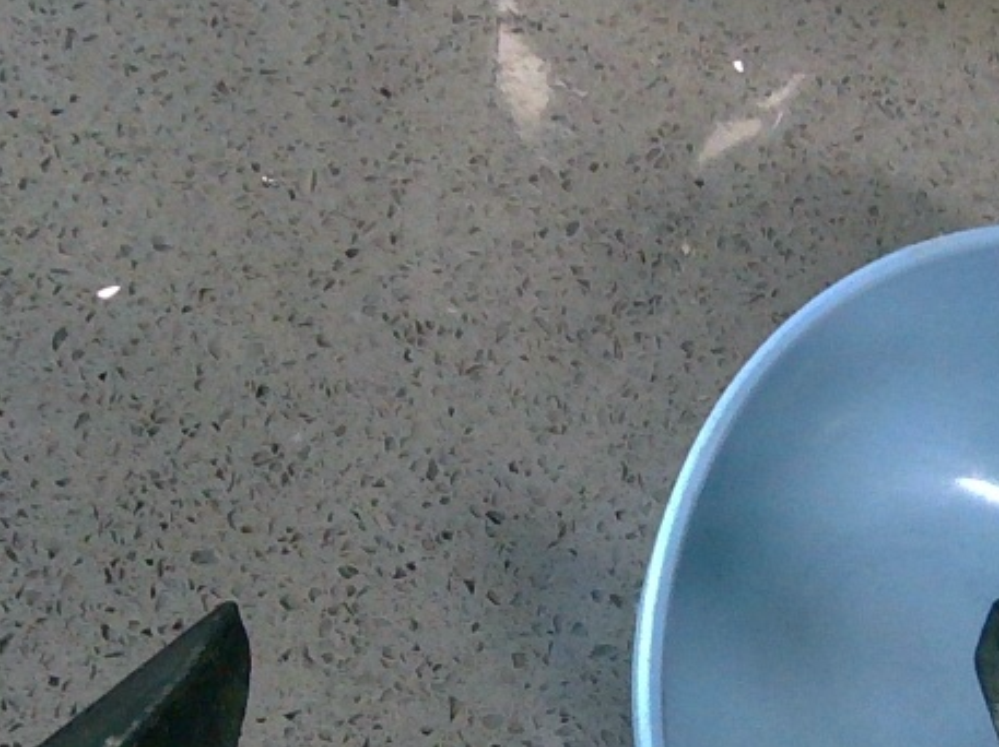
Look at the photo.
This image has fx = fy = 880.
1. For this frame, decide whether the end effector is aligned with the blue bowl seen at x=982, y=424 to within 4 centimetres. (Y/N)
N
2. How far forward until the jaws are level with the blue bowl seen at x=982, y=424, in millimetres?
63 millimetres
